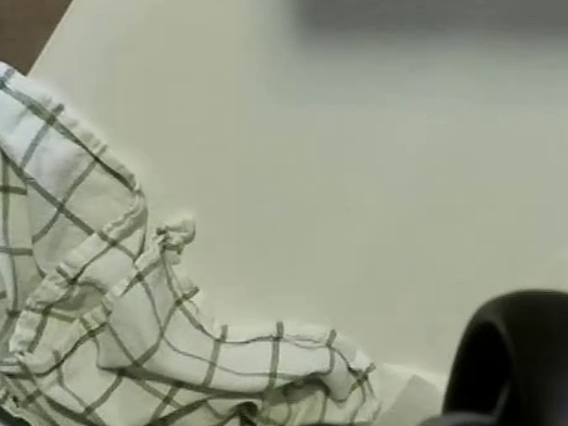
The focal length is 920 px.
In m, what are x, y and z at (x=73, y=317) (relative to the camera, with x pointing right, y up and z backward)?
(-0.128, -0.065, -0.578)

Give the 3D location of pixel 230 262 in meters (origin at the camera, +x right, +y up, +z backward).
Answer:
(-0.034, -0.033, -0.602)

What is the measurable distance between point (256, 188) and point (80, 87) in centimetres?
11.9

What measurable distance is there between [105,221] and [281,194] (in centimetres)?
11.0

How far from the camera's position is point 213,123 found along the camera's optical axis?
22.71 inches

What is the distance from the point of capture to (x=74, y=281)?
0.570m

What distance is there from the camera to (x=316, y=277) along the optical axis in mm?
605

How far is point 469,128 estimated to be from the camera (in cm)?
57.6

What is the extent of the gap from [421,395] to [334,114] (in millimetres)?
200

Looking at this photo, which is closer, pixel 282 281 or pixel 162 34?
pixel 162 34

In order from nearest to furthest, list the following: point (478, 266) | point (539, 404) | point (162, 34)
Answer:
1. point (539, 404)
2. point (162, 34)
3. point (478, 266)

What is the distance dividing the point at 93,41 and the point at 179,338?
18.3 cm

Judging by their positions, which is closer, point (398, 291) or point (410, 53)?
point (410, 53)

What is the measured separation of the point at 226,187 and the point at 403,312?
0.144m

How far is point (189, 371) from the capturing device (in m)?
0.566

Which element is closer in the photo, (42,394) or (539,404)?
(539,404)

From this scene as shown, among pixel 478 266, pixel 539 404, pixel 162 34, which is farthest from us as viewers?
pixel 478 266

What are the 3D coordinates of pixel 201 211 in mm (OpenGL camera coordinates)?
(-51, 0, -593)

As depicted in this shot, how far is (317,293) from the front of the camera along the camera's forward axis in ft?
1.995

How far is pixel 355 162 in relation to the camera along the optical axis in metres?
0.583

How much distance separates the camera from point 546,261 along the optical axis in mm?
602

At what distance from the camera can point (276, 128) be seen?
1.894ft

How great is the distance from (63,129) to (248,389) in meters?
0.191
